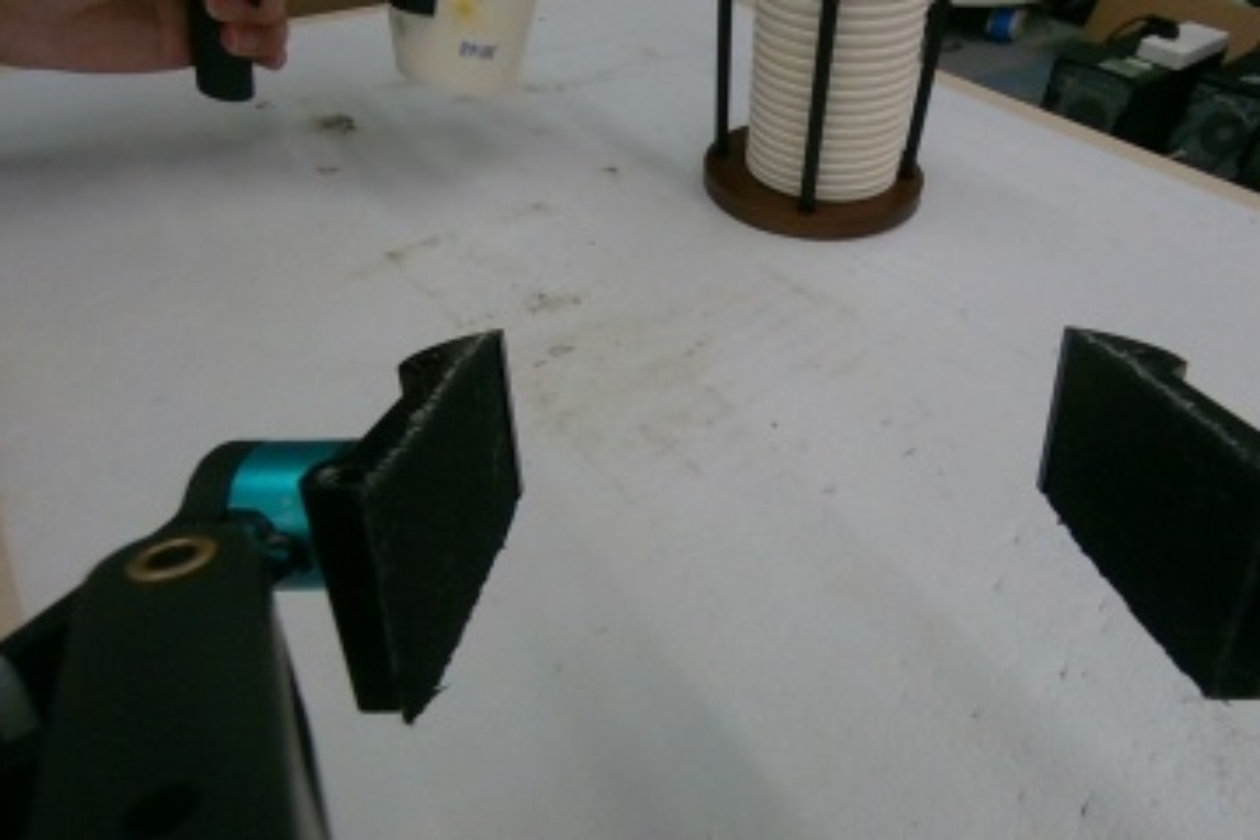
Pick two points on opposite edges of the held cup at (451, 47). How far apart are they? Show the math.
Actual size ≈ 5.6 cm
Opposite edges: (393, 47), (526, 47)
Apparent size = 526 − 393 = 133 px
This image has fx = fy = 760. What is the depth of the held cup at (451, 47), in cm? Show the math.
Distance from the camera = focal length × actual size ÷ apparent size = 760 × 5.6 ÷ 133 = 32.0 cm
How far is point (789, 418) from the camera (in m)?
0.256
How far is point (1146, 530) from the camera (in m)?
0.087
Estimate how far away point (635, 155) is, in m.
0.394
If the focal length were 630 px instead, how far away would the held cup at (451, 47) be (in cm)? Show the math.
Distance from the camera = focal length × actual size ÷ apparent size = 630 × 5.6 ÷ 133 = 26.5 cm
